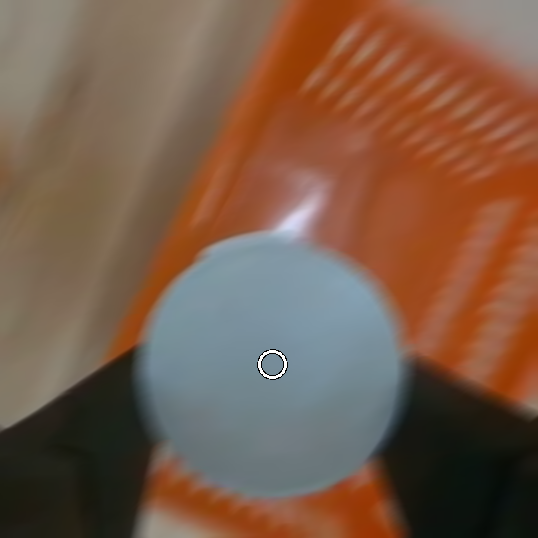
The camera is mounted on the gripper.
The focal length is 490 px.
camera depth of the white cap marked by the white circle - 8.2 cm
